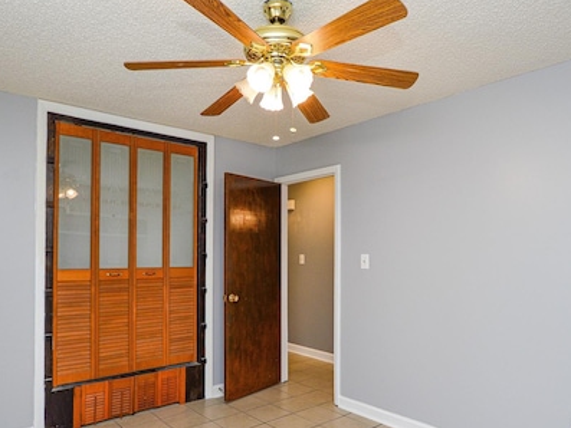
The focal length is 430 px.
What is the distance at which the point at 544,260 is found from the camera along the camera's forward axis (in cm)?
258

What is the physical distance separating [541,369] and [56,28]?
3.26 m

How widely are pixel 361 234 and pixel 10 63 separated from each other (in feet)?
8.90

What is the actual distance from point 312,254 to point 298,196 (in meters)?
0.81

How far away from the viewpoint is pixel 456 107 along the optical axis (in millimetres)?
3081

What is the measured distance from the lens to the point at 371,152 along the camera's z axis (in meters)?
3.62

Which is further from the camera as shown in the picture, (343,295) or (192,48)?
(343,295)

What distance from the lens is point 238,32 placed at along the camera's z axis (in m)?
1.67

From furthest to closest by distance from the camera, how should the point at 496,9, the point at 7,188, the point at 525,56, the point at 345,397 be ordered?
the point at 345,397
the point at 7,188
the point at 525,56
the point at 496,9

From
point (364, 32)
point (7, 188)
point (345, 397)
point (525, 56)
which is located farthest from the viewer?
point (345, 397)

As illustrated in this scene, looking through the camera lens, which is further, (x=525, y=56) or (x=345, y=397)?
(x=345, y=397)

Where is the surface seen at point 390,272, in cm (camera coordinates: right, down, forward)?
(84, 47, 340)

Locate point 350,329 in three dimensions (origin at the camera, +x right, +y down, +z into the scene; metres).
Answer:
(0.56, 1.02, 3.67)

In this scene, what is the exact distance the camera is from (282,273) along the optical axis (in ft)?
14.4

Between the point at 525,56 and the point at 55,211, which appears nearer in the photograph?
the point at 525,56

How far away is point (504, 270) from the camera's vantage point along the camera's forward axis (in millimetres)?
2745

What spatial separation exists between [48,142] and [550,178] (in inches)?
133

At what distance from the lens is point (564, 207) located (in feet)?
8.27

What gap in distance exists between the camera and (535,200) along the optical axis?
2646mm

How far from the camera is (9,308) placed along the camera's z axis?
2917 mm

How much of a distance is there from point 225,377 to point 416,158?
2.44 m

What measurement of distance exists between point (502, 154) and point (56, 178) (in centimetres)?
311

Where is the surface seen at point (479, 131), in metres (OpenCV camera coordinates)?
(1.30, -0.54, 2.95)
